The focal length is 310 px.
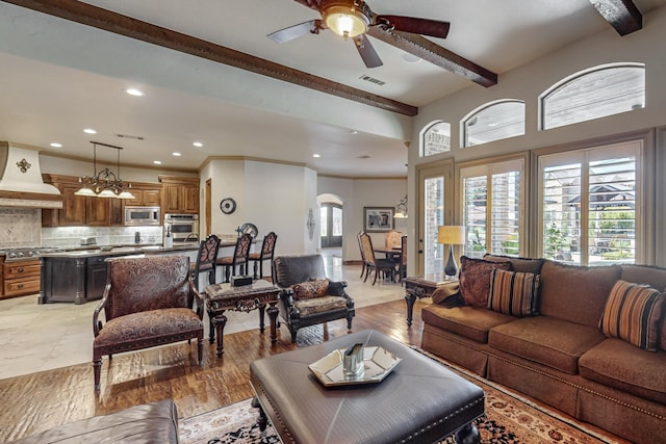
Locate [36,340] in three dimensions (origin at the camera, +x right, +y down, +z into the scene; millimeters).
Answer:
(-3423, 1372, 3568)

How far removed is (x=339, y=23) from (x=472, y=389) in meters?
2.45

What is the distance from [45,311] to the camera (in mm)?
4707

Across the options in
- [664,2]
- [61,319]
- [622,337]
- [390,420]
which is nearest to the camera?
[390,420]

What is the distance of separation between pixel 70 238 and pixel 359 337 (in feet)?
26.2

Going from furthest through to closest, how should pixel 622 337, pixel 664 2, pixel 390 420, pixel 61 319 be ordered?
pixel 61 319
pixel 664 2
pixel 622 337
pixel 390 420

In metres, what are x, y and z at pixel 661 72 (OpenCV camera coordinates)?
(3.16, -1.44, 2.97)

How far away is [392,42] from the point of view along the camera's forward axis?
317 cm

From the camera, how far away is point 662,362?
6.23 ft

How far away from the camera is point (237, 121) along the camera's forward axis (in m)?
4.58

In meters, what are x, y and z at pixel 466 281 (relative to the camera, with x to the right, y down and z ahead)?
(1.41, 0.62, 3.25)

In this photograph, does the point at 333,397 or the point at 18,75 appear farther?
the point at 18,75

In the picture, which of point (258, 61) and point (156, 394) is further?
point (258, 61)

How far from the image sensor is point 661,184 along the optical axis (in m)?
2.95

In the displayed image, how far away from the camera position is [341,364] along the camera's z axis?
1.95 metres

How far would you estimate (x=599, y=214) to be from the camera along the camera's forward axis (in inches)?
131

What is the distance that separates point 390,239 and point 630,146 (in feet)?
17.9

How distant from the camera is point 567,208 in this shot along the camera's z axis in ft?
11.8

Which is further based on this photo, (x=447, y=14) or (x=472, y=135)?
(x=472, y=135)

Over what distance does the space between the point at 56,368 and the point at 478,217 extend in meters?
5.25

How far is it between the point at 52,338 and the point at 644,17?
7.22 metres

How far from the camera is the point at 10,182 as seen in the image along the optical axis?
5793 mm

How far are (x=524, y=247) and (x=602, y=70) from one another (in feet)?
7.11
